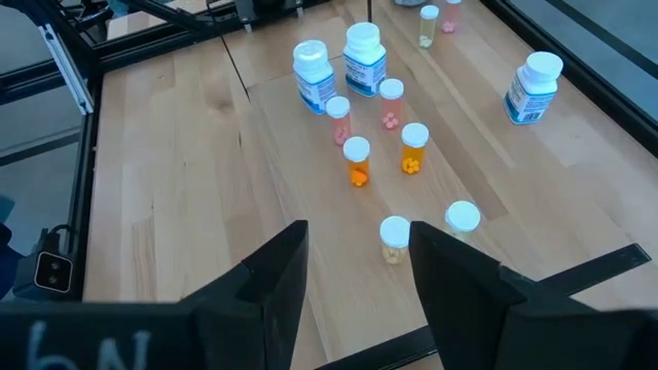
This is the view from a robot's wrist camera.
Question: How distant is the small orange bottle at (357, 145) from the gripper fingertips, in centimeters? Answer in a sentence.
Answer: The small orange bottle at (357, 145) is located 23.3cm from the end effector's fingertips.

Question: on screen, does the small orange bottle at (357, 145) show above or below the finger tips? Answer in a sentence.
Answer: The small orange bottle at (357, 145) appears above the finger tips in the image.

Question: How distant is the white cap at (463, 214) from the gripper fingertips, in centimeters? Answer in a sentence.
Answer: The white cap at (463, 214) is located 20.3cm from the end effector's fingertips.

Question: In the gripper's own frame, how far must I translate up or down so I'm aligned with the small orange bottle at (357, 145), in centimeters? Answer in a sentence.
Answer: For the arm to point straight at the small orange bottle at (357, 145), its up/down shift in the end effector's frame is 2.6cm down.

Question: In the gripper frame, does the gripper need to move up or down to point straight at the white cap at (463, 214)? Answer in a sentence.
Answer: For pointing at the white cap at (463, 214), the required vertical shift in gripper coordinates is down.

